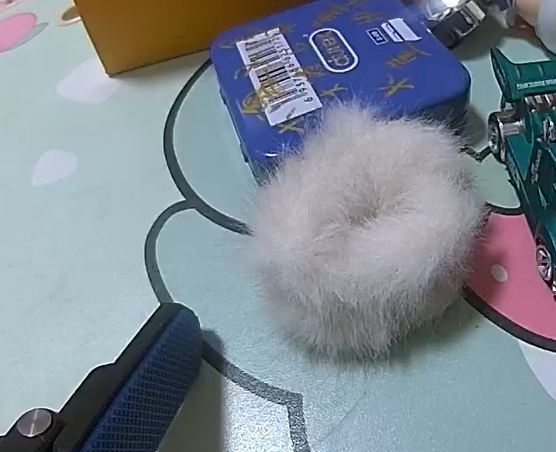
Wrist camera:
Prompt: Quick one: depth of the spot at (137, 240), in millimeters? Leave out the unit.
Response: 144

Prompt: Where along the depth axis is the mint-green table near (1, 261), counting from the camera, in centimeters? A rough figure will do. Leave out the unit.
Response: 15

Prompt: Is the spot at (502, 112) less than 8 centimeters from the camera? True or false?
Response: false

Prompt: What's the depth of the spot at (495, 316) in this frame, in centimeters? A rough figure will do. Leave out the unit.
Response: 11

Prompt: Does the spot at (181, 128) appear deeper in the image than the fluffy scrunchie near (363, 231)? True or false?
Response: true

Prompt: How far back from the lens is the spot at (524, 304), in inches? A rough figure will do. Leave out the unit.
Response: 4

